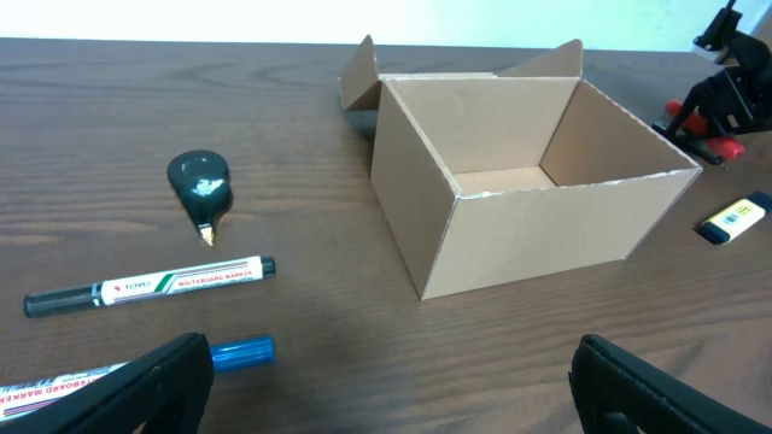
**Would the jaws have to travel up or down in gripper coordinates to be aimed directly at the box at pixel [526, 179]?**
down

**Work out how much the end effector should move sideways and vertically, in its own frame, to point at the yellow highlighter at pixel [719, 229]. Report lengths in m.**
right: 0.306 meters, down: 0.096 meters

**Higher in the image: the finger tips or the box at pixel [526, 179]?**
the box at pixel [526, 179]

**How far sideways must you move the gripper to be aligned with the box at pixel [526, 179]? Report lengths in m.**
right: 0.140 meters

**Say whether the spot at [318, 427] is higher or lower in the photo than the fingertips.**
lower

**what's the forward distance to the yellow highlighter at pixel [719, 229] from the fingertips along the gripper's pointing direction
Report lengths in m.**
0.247 meters

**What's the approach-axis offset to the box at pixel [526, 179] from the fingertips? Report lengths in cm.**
30.5 centimeters

